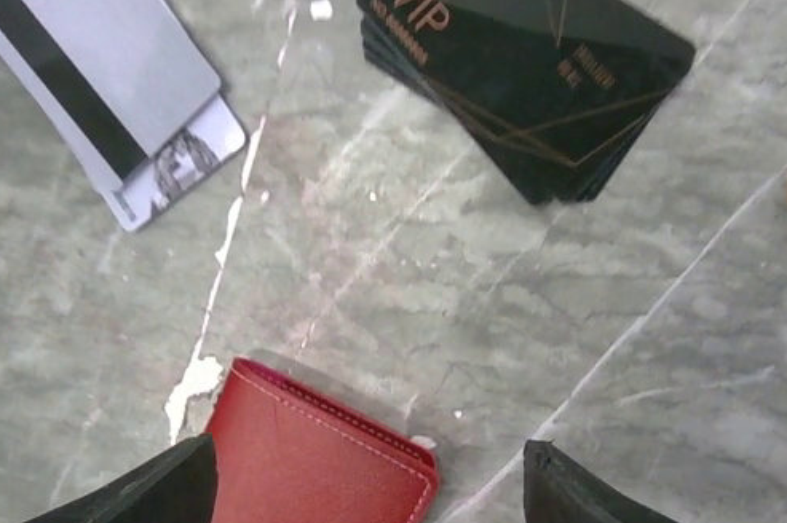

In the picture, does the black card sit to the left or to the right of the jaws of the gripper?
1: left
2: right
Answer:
2
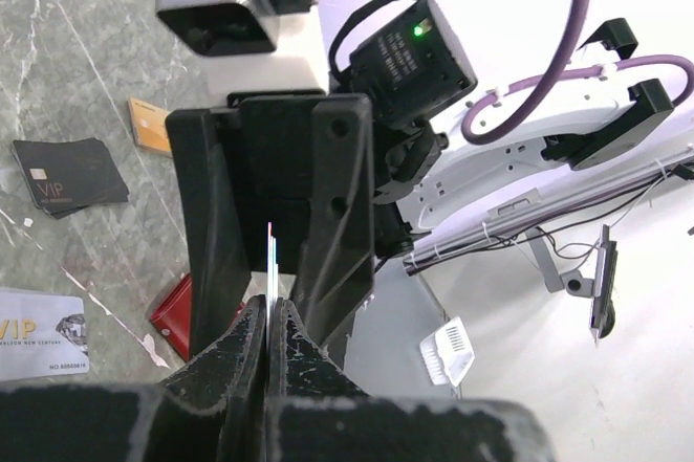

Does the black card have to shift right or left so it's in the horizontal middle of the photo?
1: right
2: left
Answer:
1
